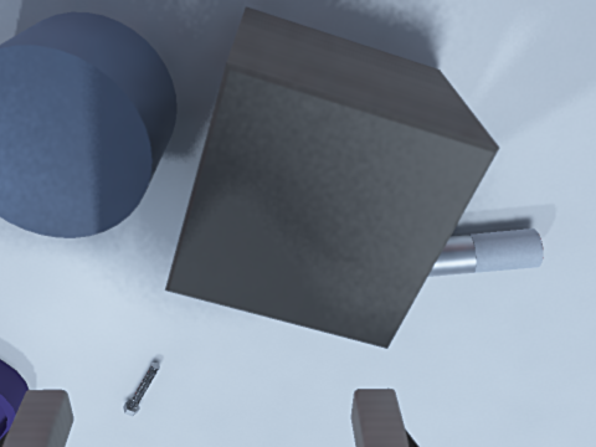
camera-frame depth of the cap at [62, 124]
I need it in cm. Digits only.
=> 11.4
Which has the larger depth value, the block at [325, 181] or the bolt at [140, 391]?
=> bolt
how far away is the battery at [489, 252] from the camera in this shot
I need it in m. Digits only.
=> 0.156
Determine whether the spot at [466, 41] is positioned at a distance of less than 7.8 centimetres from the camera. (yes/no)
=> no
